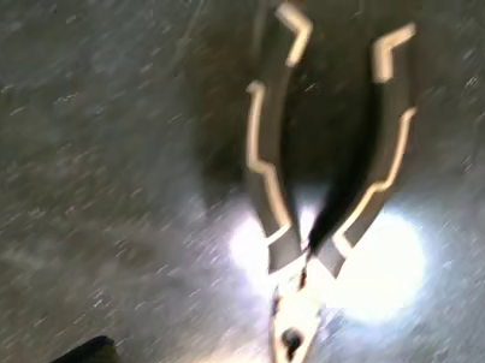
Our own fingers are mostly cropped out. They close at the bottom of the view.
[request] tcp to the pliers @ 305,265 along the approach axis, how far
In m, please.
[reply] 0.06 meters
